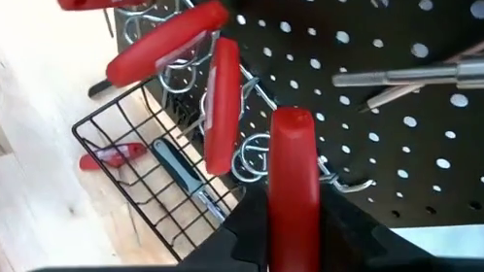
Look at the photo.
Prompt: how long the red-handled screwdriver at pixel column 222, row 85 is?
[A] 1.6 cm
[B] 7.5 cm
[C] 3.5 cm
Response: B

